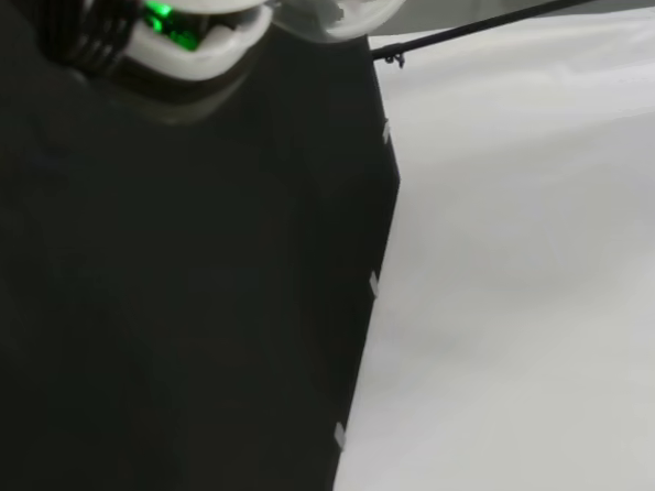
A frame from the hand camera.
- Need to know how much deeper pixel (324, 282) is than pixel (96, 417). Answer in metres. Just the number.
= 0.398
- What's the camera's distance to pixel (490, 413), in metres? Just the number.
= 0.861
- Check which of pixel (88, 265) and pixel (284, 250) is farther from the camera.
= pixel (284, 250)
